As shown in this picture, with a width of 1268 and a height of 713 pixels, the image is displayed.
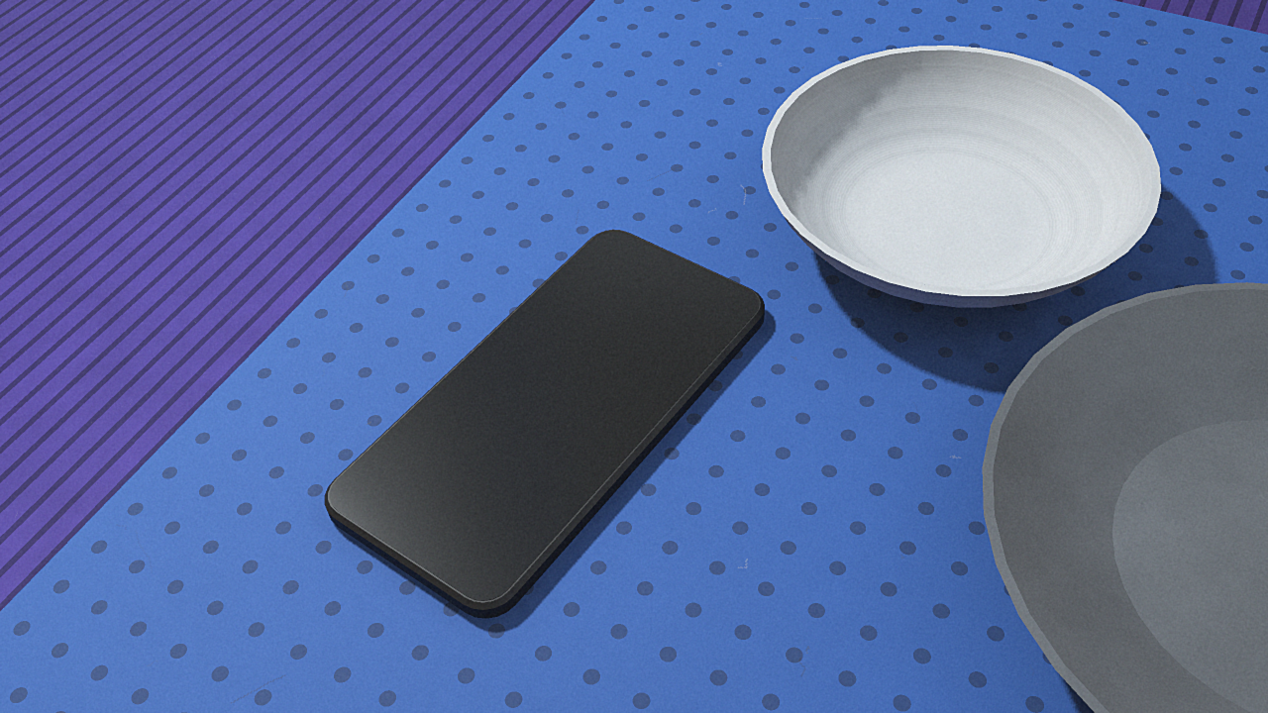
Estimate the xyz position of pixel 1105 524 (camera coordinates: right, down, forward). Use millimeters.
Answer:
(140, 50, 366)

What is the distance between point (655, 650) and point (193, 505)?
0.515ft

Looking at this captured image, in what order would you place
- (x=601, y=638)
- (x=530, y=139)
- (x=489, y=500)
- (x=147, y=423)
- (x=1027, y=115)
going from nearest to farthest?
1. (x=601, y=638)
2. (x=489, y=500)
3. (x=1027, y=115)
4. (x=530, y=139)
5. (x=147, y=423)

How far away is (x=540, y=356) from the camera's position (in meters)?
0.418

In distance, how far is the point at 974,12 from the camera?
0.553 meters

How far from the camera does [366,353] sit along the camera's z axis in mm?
434

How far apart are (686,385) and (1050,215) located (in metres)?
0.158

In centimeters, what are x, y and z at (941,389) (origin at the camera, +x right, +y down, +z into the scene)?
(10.2, 1.1, 40.9)

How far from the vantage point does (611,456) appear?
38.8 cm

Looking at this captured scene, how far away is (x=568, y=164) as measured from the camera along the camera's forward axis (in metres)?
0.497

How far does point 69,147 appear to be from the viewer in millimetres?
1531

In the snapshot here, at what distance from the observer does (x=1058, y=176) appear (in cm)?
46.4

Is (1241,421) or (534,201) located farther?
(534,201)

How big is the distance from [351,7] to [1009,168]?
1.408 metres

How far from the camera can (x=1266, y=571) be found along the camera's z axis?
13.91 inches

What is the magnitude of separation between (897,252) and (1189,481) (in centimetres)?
12.8

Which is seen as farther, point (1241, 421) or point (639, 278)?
point (639, 278)
